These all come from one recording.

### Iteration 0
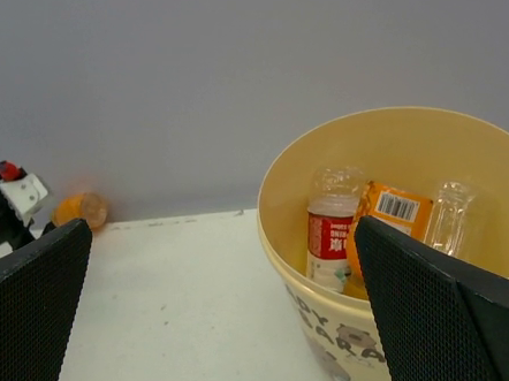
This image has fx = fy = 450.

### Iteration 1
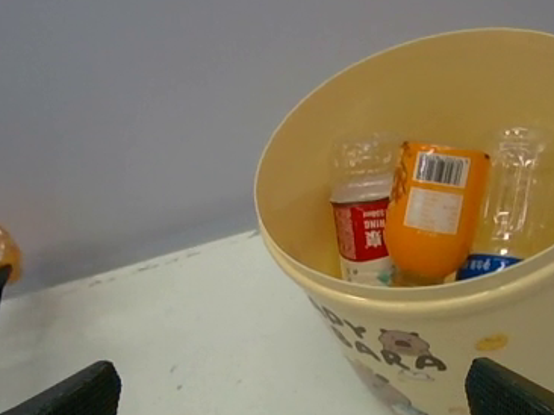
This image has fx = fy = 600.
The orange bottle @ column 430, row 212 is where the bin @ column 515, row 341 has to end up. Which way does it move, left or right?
left
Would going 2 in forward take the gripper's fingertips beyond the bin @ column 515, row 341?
no
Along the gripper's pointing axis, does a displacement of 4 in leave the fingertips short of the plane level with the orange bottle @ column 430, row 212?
yes
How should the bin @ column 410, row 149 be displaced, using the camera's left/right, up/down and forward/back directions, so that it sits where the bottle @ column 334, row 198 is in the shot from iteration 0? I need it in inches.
left: 3.2 in, then down: 2.0 in, then back: 0.3 in
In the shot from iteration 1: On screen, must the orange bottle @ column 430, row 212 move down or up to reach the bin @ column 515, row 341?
down
